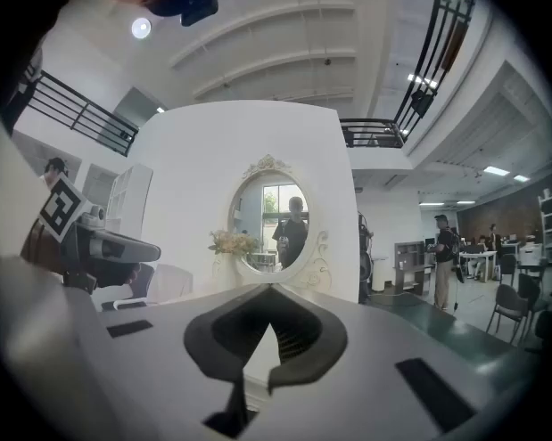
**Based on this photo, what's the distance between the spot at [217, 222] and the spot at [286, 165] (m)?**
Looks like 0.53 metres.

**Based on this photo, what's the distance between the spot at [314, 210] and the spot at [170, 227] (m)?**
Looks like 1.05 metres.

**Based on this photo, what's the distance between the spot at [185, 231] and the spot at [330, 135] (m)?**
Looks like 1.16 metres.

**depth of the spot at [170, 227]
In m, please.**
0.90 metres or so.

**the depth at the spot at [185, 231] (m)?**
It's about 0.85 metres away.

**Which is further off, the spot at [333, 256] or the spot at [217, 222]?**
The farther one is the spot at [217, 222].

